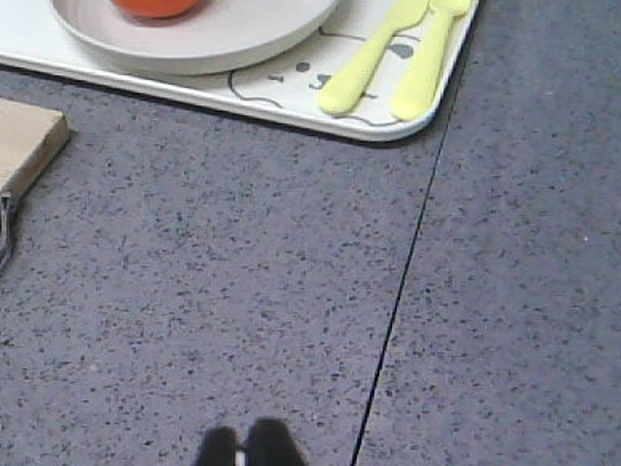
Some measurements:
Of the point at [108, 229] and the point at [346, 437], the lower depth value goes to the point at [346, 437].
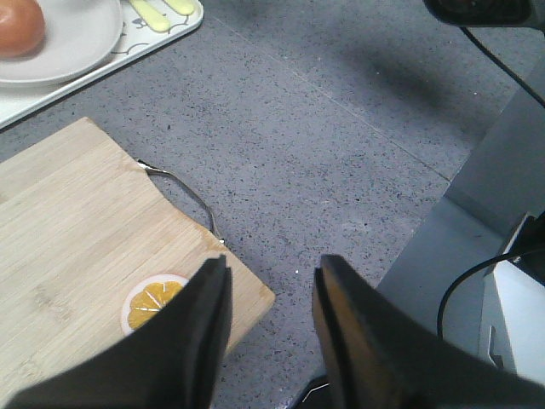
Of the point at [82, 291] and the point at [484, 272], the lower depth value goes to the point at [82, 291].
